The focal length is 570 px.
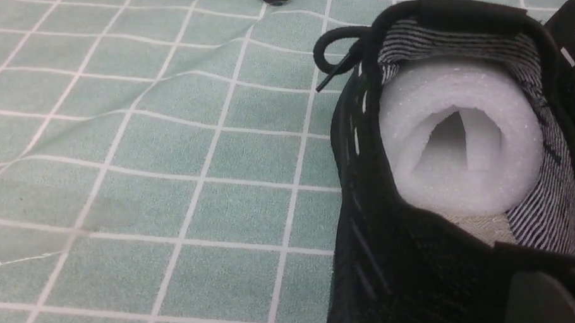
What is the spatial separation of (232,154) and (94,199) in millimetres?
72

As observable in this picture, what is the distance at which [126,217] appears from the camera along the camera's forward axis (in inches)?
11.01

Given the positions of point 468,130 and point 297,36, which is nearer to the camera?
point 468,130

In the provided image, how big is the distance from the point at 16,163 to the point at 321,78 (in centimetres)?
17.5

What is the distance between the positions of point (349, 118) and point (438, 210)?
5.6 centimetres

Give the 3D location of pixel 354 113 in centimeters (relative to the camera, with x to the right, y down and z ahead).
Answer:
(2.6, -1.9, 22.2)

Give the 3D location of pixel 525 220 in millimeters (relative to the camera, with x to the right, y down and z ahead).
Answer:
(93, 23, 218)

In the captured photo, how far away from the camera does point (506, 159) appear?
0.735ft

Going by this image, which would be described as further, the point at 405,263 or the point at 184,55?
the point at 184,55

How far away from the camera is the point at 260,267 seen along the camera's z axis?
257 millimetres

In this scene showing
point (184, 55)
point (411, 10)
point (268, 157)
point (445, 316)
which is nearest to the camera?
point (445, 316)

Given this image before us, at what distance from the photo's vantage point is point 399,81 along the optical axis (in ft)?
0.712

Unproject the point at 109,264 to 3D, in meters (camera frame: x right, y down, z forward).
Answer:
(-0.079, 0.046, 0.261)

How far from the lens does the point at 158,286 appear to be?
25.2cm

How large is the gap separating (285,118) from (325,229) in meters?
0.084

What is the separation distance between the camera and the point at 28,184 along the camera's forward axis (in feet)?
0.967

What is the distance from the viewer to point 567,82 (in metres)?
0.270

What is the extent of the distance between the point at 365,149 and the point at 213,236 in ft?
0.329

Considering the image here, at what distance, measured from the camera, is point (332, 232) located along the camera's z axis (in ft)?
0.883

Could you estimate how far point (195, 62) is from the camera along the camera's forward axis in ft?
1.217

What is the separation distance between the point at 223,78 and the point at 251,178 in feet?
0.282

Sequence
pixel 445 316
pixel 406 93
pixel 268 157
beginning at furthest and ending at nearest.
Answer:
pixel 268 157, pixel 406 93, pixel 445 316

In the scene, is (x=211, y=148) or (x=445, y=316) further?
(x=211, y=148)
